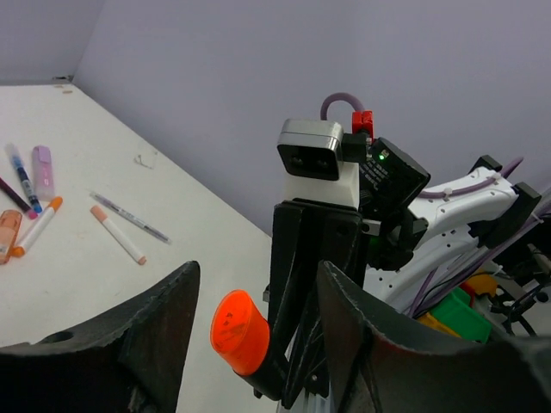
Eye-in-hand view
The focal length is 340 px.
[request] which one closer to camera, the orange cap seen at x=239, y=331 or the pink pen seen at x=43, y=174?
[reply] the orange cap
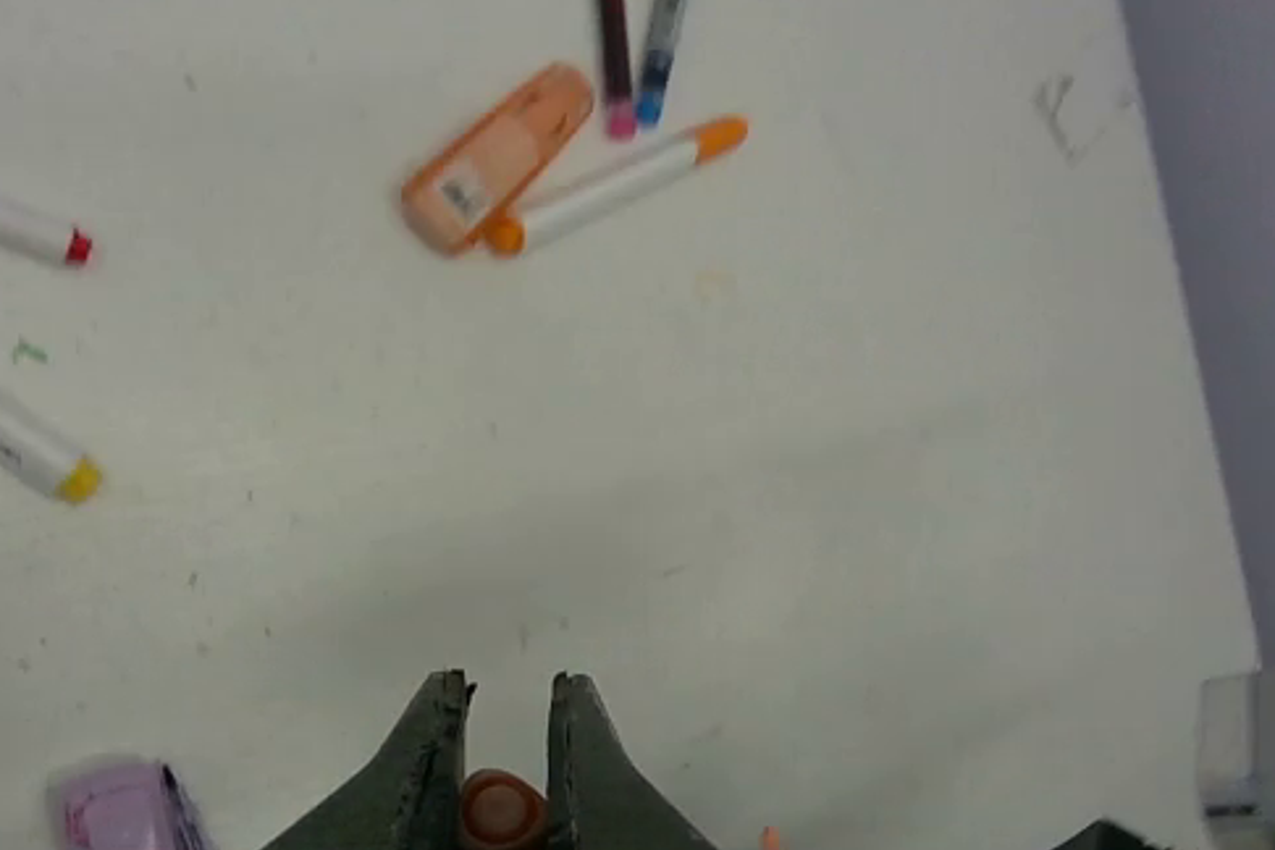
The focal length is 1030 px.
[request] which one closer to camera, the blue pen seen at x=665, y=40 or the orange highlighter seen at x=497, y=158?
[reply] the orange highlighter
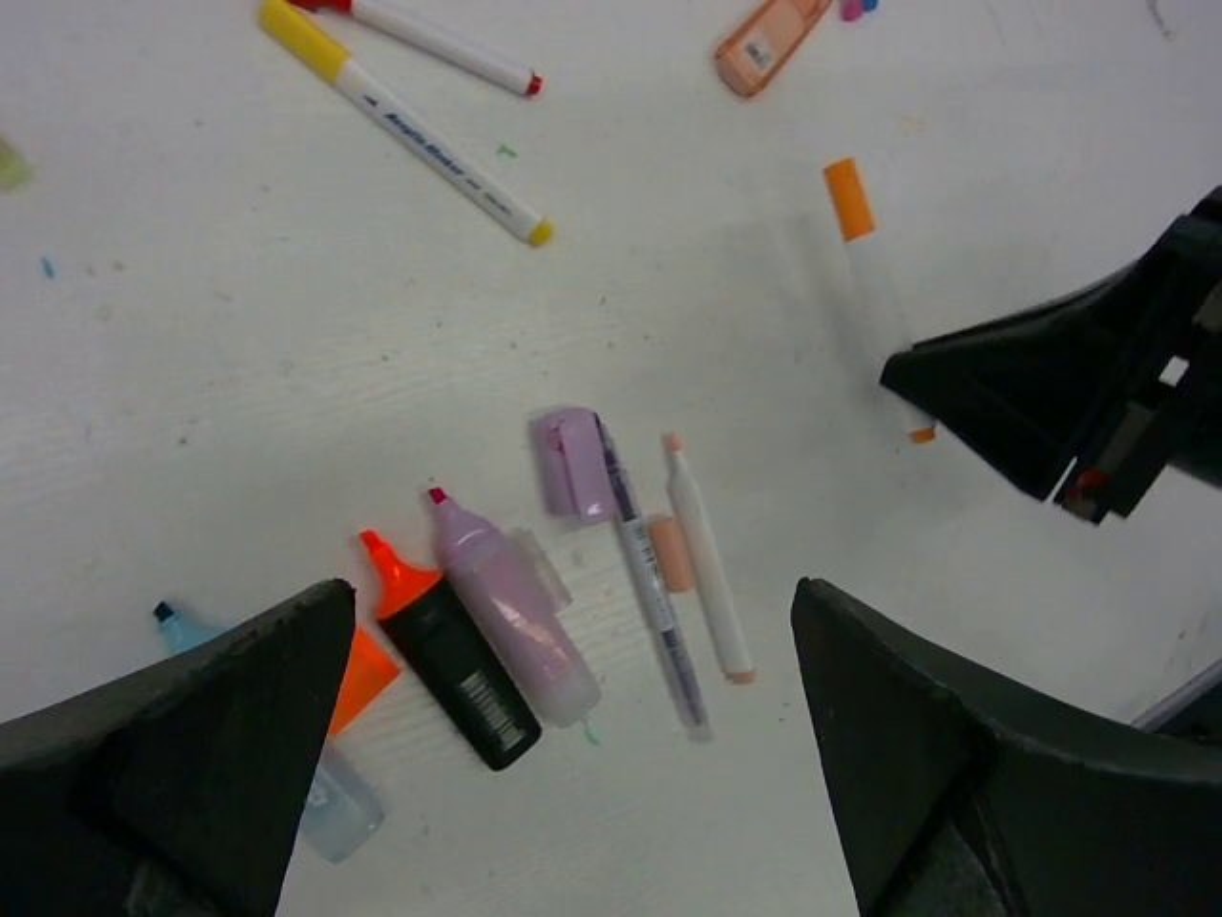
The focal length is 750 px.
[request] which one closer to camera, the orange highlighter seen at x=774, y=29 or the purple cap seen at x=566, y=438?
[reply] the purple cap
